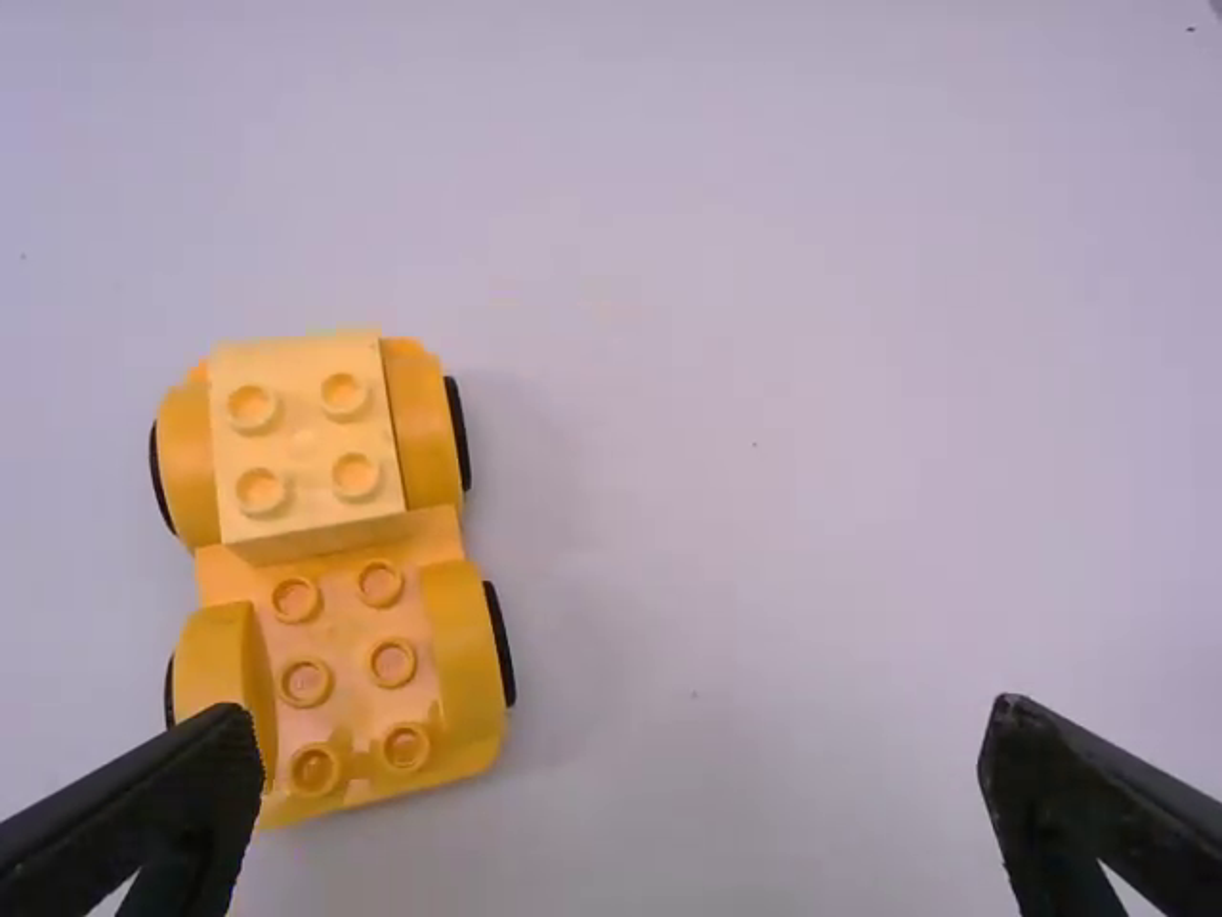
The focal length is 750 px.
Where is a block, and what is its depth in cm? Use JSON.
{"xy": [298, 409], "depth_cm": 13.7}
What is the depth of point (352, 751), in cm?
13.6
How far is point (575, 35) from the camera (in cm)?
23.9
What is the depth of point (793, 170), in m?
0.236
